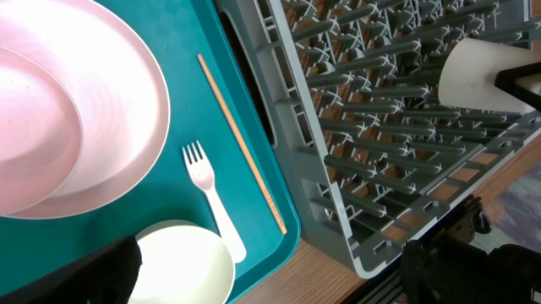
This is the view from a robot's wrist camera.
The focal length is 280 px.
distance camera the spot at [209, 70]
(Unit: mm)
around 289 mm
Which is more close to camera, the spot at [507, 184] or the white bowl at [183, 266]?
the white bowl at [183, 266]
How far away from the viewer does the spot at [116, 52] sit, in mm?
around 243 mm
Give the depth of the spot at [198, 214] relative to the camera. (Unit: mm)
around 308 mm
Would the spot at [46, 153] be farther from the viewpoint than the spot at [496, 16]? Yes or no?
no
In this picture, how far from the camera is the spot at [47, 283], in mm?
around 61 mm
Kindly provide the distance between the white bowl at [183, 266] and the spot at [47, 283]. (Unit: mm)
around 245 mm
